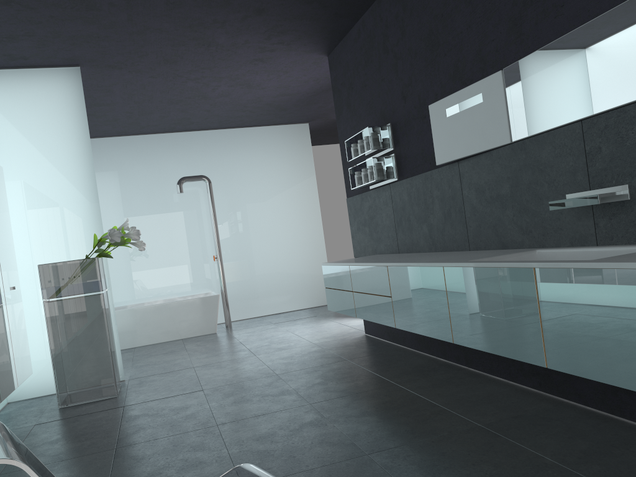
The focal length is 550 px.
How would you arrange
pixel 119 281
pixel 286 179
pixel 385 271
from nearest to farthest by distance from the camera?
pixel 385 271
pixel 119 281
pixel 286 179

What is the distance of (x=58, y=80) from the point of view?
645 centimetres

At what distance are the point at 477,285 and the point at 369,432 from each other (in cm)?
126

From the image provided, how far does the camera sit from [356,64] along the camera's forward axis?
6.54 metres

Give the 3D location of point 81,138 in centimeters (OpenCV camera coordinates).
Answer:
(-280, -133, 650)

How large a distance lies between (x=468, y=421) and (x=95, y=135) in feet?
28.4

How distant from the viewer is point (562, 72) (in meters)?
3.44

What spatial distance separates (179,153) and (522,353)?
8760mm

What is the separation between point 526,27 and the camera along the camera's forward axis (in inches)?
147

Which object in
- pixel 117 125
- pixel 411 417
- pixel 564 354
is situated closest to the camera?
pixel 564 354

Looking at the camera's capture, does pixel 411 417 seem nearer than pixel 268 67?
Yes

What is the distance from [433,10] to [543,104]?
1694 millimetres

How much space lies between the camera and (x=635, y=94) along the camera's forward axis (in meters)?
2.96

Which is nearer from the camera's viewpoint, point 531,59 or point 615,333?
point 615,333

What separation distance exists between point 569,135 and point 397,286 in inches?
67.9

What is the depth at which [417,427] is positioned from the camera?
3.75 metres

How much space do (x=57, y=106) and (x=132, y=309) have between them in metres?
3.80

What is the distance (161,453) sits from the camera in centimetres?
392

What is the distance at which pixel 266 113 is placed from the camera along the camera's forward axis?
1013 centimetres

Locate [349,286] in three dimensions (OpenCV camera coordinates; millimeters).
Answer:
(325, 368, 5604)

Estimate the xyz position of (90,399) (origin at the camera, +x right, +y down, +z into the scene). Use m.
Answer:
(-2.37, 1.56, 5.74)

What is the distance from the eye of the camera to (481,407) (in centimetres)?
397

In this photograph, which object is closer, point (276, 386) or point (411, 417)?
point (411, 417)
